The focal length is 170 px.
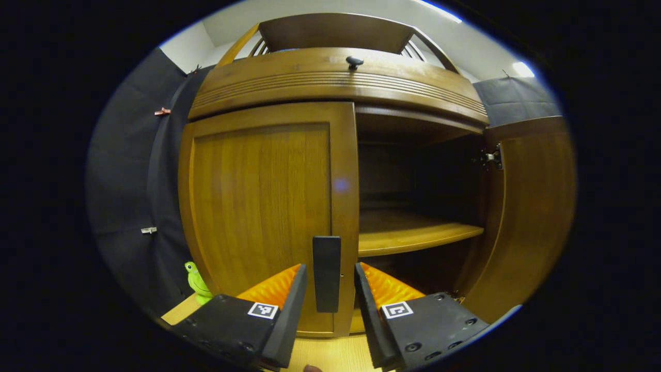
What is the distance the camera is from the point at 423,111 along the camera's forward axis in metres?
0.20

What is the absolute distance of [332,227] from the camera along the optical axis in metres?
0.20

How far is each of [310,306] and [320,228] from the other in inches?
6.60

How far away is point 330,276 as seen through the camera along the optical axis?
169mm

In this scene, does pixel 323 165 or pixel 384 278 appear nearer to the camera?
pixel 384 278

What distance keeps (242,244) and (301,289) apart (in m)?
0.14

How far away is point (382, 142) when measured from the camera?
51.6cm

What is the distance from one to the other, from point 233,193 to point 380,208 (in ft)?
1.44

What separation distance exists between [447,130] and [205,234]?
1.551 feet

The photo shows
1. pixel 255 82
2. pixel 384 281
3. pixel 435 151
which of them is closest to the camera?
pixel 384 281

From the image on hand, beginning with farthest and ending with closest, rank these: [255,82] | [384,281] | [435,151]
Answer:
[435,151], [255,82], [384,281]

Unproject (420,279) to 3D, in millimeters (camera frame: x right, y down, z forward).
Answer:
(299, 336, 406)

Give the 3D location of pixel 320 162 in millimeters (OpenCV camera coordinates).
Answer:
(-11, -36, 197)

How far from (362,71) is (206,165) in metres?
0.28

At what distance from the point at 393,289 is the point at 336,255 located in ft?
0.29

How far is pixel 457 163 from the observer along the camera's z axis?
29.7 centimetres

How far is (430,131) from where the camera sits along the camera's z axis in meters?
0.27

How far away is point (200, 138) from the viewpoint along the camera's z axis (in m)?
0.18

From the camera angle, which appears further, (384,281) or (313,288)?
(313,288)

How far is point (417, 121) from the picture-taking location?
21.9 centimetres

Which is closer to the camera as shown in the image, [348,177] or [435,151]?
[348,177]

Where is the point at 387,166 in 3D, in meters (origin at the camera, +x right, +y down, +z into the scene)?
(0.200, -0.089, 0.547)

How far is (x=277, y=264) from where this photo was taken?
0.20 metres
